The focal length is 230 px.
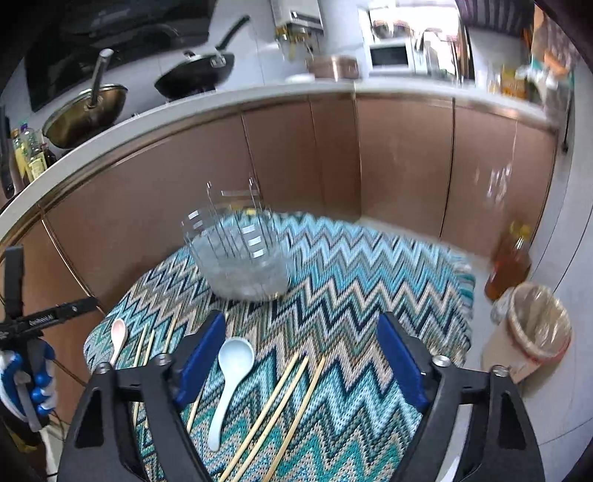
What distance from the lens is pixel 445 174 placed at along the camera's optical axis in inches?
30.18

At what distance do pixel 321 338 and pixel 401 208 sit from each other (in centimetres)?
92.8

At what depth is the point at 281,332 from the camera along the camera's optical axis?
0.296 m

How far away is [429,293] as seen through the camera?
302 mm

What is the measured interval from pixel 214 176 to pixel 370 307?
48.5cm

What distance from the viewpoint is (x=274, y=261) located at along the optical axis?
310 mm

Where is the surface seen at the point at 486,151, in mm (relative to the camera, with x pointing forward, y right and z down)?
(582, 692, -378)

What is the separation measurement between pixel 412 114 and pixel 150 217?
96.8 cm

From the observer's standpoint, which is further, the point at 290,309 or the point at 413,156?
the point at 413,156

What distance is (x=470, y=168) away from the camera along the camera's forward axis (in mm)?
671

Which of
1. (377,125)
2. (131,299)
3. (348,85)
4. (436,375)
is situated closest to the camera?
(436,375)

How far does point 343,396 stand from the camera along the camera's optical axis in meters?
0.211

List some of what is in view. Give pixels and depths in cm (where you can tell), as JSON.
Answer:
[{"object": "pale blue spoon", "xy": [230, 375], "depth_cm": 24.1}, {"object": "zigzag tablecloth", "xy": [370, 281], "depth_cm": 34.4}, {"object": "wire utensil holder", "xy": [241, 255]}]

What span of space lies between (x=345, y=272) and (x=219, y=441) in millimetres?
309

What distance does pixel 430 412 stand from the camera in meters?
0.047

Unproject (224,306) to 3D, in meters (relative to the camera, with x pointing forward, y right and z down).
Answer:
(0.348, -0.124, 0.087)

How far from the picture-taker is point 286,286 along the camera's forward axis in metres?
0.347

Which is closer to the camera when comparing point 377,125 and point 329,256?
point 329,256
